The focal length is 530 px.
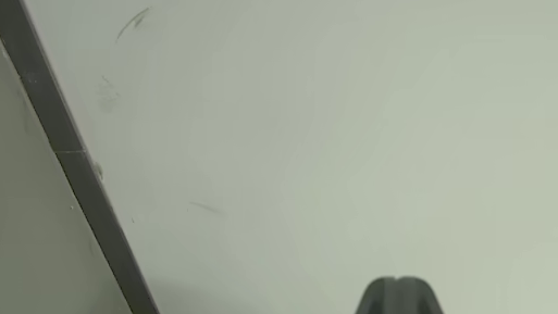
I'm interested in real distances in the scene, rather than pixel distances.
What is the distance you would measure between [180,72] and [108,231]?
0.956ft

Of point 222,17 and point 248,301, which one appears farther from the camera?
point 248,301

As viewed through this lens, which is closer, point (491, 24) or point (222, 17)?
point (491, 24)

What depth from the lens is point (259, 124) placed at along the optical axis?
0.769 meters

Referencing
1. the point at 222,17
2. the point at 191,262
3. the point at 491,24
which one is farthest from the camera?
the point at 191,262

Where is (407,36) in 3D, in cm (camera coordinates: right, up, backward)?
(15.6, 14.6, -65.7)

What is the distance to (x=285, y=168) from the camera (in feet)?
2.566

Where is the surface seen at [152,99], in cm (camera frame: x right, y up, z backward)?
(-16.2, 7.2, -78.8)

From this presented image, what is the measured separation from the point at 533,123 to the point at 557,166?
0.062 meters

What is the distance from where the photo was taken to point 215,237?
0.848 m

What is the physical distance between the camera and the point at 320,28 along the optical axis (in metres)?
0.693

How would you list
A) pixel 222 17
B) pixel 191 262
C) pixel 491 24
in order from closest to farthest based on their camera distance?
pixel 491 24 → pixel 222 17 → pixel 191 262

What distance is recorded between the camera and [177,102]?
0.781 metres

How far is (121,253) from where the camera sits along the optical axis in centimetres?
89.7

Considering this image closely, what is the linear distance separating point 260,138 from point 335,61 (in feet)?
0.505

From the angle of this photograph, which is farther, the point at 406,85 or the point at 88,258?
the point at 88,258

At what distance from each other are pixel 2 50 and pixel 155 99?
214 millimetres

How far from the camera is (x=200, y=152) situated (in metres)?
0.802

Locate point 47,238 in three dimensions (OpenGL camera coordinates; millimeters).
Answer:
(-337, -125, -864)

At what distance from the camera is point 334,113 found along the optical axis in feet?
2.415

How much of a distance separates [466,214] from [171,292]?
0.500 m

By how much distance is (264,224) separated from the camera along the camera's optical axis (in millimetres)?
806

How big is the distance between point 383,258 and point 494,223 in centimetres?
17.7
